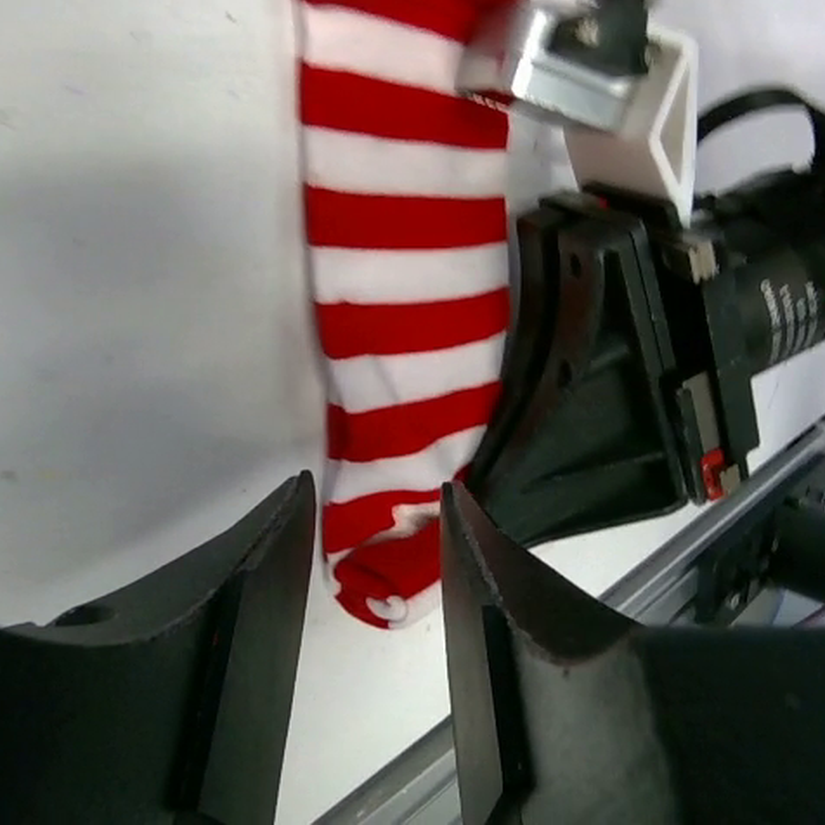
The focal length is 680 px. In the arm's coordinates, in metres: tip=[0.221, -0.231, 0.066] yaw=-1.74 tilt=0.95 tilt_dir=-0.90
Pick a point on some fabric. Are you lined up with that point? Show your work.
Fabric: pixel (402, 156)
Going straight down, the gripper lands at: (239, 438)
Gap right in the picture ≈ 0.050 m
Gap up in the picture ≈ 0.079 m
Picture right, in the arm's axes = (cos(yaw), sin(yaw)) = (cos(-1.74), sin(-1.74)) = (-0.168, -0.986)
Picture up, in the arm's axes = (-sin(yaw), cos(yaw)) = (0.986, -0.168)
Move = gap right × picture right + gap up × picture up = 0.050 × (-0.168, -0.986) + 0.079 × (0.986, -0.168) = (0.069, -0.063) m
New position = tip + move = (0.221, -0.231) + (0.069, -0.063) = (0.290, -0.294) m
Distance to move = √(0.069² + (-0.063)²) = 0.093 m
Lined up (within 0.02 m)? 0.093 ≥ 0.02, so no
